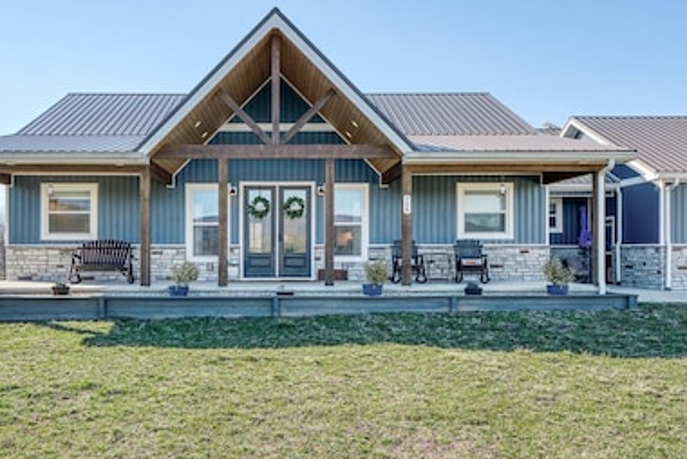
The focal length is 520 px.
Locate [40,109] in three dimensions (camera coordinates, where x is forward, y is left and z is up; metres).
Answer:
(13.06, 7.69, 3.05)

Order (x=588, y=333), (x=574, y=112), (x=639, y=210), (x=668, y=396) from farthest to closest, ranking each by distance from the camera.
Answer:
(x=574, y=112) > (x=639, y=210) > (x=588, y=333) > (x=668, y=396)

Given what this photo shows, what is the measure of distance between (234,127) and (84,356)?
6393 millimetres

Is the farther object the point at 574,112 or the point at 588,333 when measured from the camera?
the point at 574,112

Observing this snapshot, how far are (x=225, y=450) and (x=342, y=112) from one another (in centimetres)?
756

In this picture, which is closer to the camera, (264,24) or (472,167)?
(264,24)

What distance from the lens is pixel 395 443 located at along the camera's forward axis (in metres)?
3.85

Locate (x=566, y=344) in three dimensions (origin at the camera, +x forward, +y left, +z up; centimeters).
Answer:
(661, -280, -144)

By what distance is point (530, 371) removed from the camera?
552 cm

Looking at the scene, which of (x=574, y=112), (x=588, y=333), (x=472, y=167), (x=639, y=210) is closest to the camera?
(x=588, y=333)

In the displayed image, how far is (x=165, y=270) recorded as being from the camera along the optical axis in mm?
11256

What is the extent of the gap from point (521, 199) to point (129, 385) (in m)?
9.35

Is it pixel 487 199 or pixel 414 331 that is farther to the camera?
pixel 487 199

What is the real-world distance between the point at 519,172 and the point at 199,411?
353 inches

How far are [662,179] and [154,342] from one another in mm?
11272

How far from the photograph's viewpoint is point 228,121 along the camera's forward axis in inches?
437

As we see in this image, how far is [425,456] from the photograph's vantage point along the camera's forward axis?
144 inches

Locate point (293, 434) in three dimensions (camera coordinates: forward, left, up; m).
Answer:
(3.97, 0.39, -1.57)

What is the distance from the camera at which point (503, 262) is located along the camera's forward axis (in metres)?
11.6

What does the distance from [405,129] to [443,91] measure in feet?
10.5

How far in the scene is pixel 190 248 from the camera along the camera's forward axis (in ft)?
37.2

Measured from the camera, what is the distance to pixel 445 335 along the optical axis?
700 cm

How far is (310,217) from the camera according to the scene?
11.4 metres
